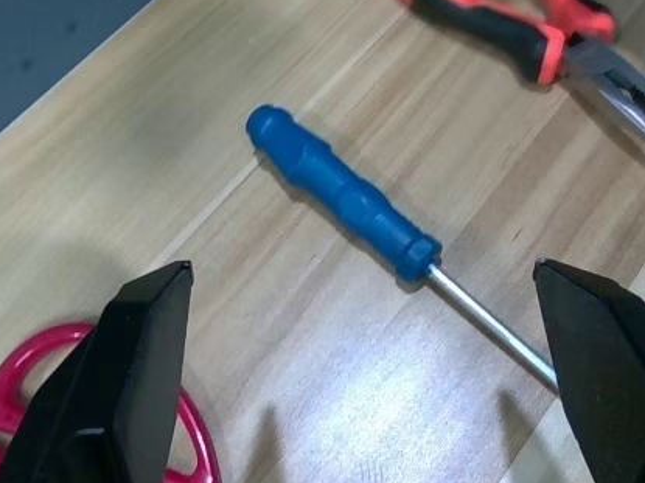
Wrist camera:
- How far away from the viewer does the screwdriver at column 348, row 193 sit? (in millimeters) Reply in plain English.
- The screwdriver at column 348, row 193 appears at a camera distance of 222 millimeters.
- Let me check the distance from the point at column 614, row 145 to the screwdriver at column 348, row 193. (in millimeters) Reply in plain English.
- A straight line from the point at column 614, row 145 to the screwdriver at column 348, row 193 would be 118 millimeters long.
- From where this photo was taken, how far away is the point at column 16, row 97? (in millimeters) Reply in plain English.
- The depth of the point at column 16, row 97 is 250 millimeters.
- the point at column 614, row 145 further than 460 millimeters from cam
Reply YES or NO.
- NO.
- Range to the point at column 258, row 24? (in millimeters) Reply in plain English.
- The z-distance from the camera to the point at column 258, row 24 is 276 millimeters.
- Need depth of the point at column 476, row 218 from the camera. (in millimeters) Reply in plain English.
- The point at column 476, row 218 appears at a camera distance of 238 millimeters.
